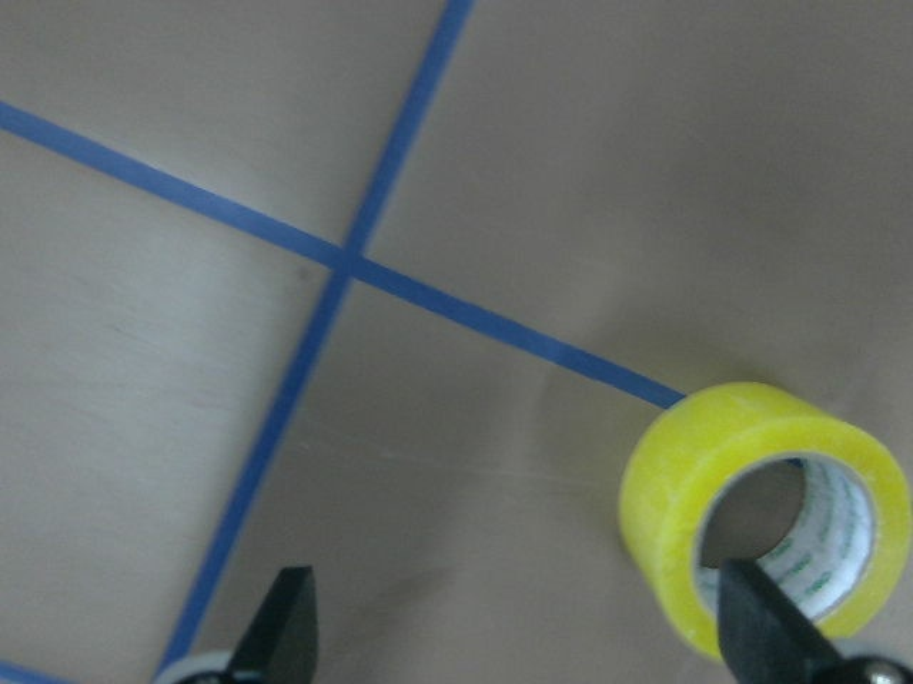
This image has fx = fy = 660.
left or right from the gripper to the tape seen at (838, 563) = Right.
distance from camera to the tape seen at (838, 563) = 29.2 centimetres.
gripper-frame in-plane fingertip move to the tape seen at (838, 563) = 15.5 centimetres right and 5.4 centimetres down.
